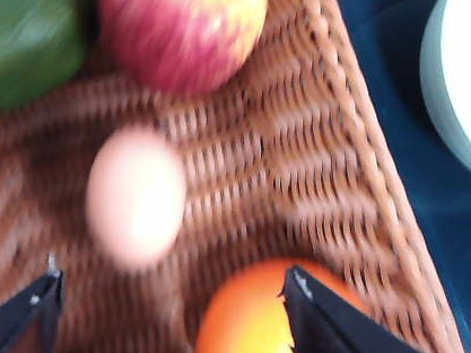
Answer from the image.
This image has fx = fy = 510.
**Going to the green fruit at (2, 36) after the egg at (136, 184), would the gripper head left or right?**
left

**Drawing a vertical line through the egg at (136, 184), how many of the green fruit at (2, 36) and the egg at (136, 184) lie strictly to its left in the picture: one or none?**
one

